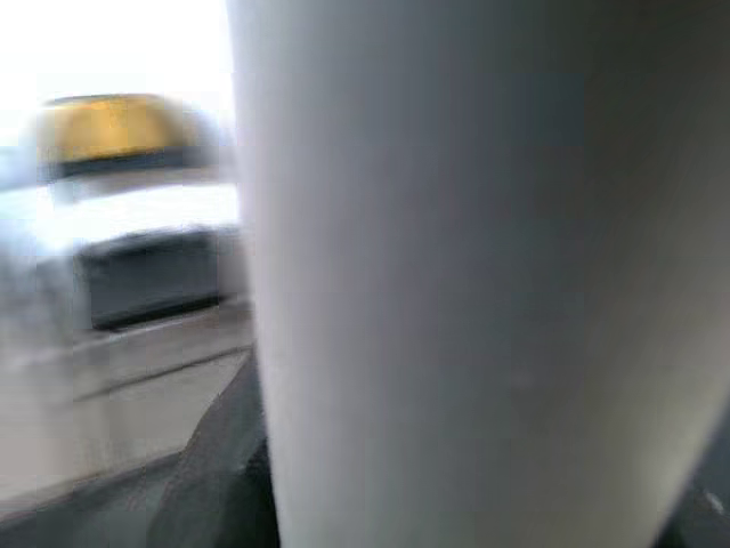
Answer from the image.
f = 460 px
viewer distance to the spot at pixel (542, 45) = 4 cm
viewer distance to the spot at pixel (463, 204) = 4 cm
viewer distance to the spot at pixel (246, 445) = 7 cm
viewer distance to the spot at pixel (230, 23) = 5 cm
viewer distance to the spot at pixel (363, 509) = 6 cm
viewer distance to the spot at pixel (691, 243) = 5 cm
